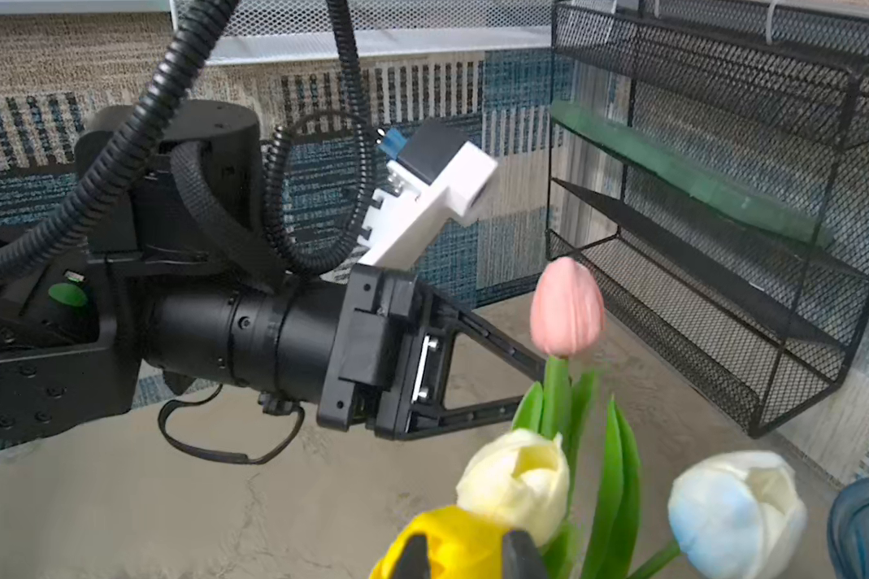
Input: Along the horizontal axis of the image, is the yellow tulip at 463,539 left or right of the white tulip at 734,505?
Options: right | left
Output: left
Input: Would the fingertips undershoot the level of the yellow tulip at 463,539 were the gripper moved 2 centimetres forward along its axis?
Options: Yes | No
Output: Yes
